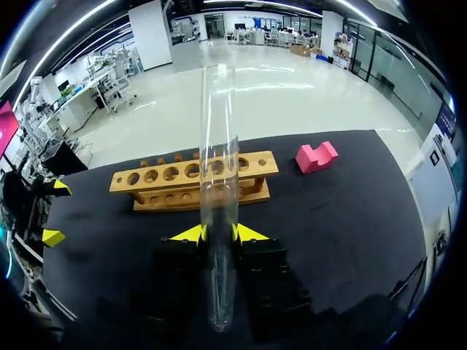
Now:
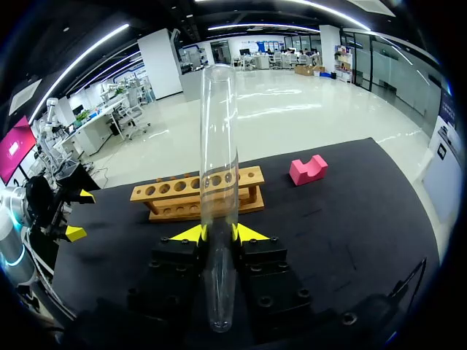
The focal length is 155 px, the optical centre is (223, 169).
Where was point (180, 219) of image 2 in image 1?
[170, 210]
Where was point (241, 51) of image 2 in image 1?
[236, 25]
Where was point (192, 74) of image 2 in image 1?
[183, 45]
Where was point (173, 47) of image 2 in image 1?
[165, 18]
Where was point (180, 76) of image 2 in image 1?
[170, 47]
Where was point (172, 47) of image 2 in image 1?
[164, 18]
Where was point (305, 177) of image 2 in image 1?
[314, 165]
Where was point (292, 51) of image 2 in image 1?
[290, 30]
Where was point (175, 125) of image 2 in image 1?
[162, 96]
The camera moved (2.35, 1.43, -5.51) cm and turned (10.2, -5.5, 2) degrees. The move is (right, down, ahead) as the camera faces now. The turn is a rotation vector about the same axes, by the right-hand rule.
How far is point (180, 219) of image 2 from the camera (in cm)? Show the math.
In image 1: (170, 210)
Lens distortion: small
Corrected for the turn = (170, 210) rotated by (-10.2, 5.5, -2) degrees = (185, 241)
Shift in y = 241 - 219 = 22 px
Pixels from centre = 241 - 169 = 72 px
Depth = (focal length * move down - pixels from centre * move ahead) / shift = (155 * 1.43 - 72 * (-5.51)) / 22 = (221.65 - (-396.72)) / 22 = 618.37 / 22 = 28.1 cm
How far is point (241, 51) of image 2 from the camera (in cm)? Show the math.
In image 1: (236, 25)
Lens distortion: too large to triangulate
Depth: about 481.9 cm
